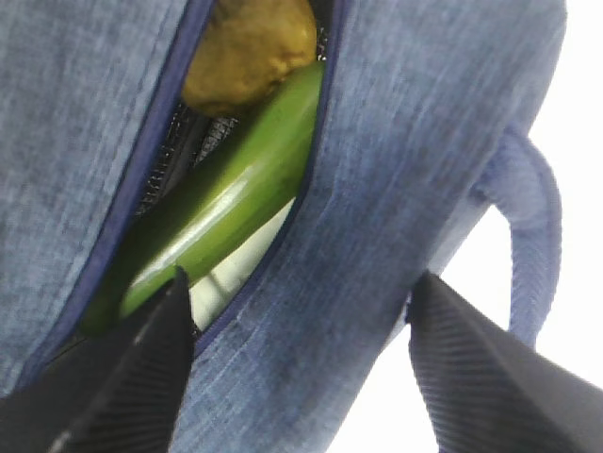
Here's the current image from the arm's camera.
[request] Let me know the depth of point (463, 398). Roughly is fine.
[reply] 0.09 m
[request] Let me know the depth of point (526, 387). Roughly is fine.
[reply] 0.07 m
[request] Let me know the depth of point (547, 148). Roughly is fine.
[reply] 0.27 m
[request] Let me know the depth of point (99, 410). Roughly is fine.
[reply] 0.07 m
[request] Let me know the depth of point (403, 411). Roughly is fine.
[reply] 0.30 m
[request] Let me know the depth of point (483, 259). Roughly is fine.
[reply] 0.28 m
